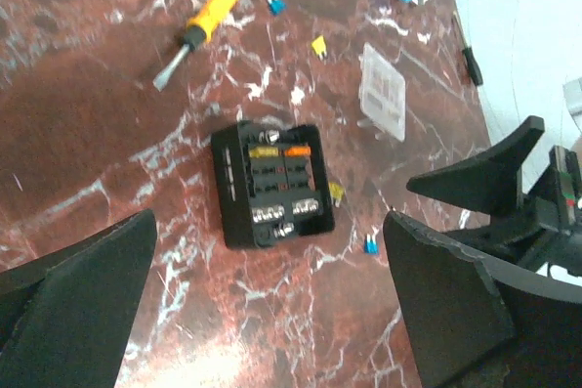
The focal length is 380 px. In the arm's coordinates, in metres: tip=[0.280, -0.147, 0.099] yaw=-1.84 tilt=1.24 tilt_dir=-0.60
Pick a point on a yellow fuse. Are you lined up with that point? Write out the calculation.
Yellow fuse: pixel (262, 151)
Going straight down, the gripper lands at: (135, 228)
Gap right in the image ≈ 0.072 m
Gap up in the image ≈ 0.055 m
Image right, in the arm's axes = (cos(yaw), sin(yaw)) = (cos(-1.84), sin(-1.84)) = (-0.266, -0.964)
Image up, in the arm's axes = (-sin(yaw), cos(yaw)) = (0.964, -0.266)
Move = gap right × image right + gap up × image up = 0.072 × (-0.266, -0.964) + 0.055 × (0.964, -0.266) = (0.034, -0.084) m
New position = tip + move = (0.280, -0.147) + (0.034, -0.084) = (0.314, -0.231) m
Distance to move = √(0.034² + (-0.084)²) = 0.091 m
Lined up (within 0.02 m)? 0.091 ≥ 0.02, so no
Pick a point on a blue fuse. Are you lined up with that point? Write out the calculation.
Blue fuse: pixel (276, 5)
Going straight down, the gripper lands at: (135, 228)
Gap right in the image ≈ 0.116 m
Gap up in the image ≈ 0.209 m
Image right, in the arm's axes = (cos(yaw), sin(yaw)) = (cos(-1.84), sin(-1.84)) = (-0.266, -0.964)
Image up, in the arm's axes = (-sin(yaw), cos(yaw)) = (0.964, -0.266)
Move = gap right × image right + gap up × image up = 0.116 × (-0.266, -0.964) + 0.209 × (0.964, -0.266) = (0.171, -0.167) m
New position = tip + move = (0.280, -0.147) + (0.171, -0.167) = (0.451, -0.314) m
Distance to move = √(0.171² + (-0.167)²) = 0.239 m
Lined up (within 0.02 m)? 0.239 ≥ 0.02, so no
